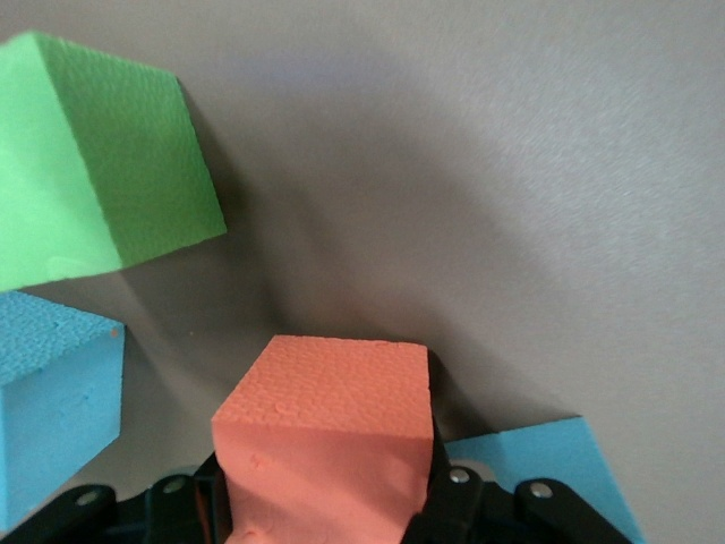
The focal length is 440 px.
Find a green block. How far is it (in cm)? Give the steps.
Position in the image: (107, 189)
Edge pixels: (73, 43), (115, 269)
Size in the image = sqrt((115 - 73)**2 + (269 - 43)**2) = 230 px
Real size ~ 6.1 cm
Distance = focal length * real size / size in the image = 440 * 6.1 / 230 = 11.7 cm
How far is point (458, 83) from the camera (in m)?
0.140
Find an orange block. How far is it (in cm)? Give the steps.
Position in the image: (323, 431)
Edge pixels: (214, 440), (432, 440)
Size in the image = 432 - 214 = 218 px
Real size ~ 5.6 cm
Distance = focal length * real size / size in the image = 440 * 5.6 / 218 = 11.3 cm
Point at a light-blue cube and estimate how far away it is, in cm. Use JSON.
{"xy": [61, 351], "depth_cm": 16.2}
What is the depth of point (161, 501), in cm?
10.4
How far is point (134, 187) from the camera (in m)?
0.126
